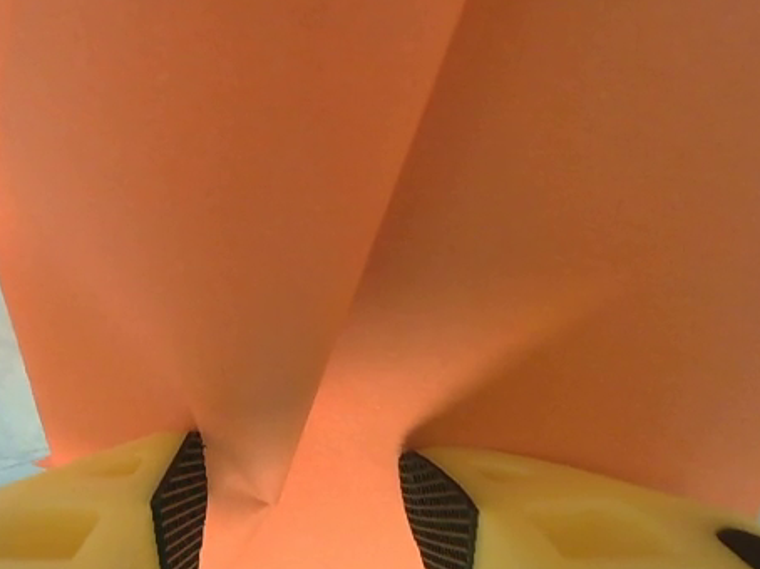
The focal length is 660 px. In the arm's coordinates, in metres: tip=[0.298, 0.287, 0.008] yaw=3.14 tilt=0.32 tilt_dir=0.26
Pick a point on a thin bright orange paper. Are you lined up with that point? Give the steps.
Thin bright orange paper: pixel (278, 112)
Spot straight below the gripper: (317, 458)
Offset right in the image ≈ -0.003 m
Offset up in the image ≈ 0.052 m
Image right, in the arm's axes = (cos(yaw), sin(yaw)) = (cos(3.14), sin(3.14)) = (-1.000, 0.002)
Image up, in the arm's axes = (-sin(yaw), cos(yaw)) = (-0.002, -1.000)
Move = offset right × image right + offset up × image up = -0.003 × (-1.000, 0.002) + 0.052 × (-0.002, -1.000) = (0.003, -0.052) m
New position = tip + move = (0.298, 0.287) + (0.003, -0.052) = (0.301, 0.235) m
Length of the move = √(0.003² + (-0.052)²) = 0.052 m
Lined up (within 0.02 m)? 0.052 ≥ 0.02, so no
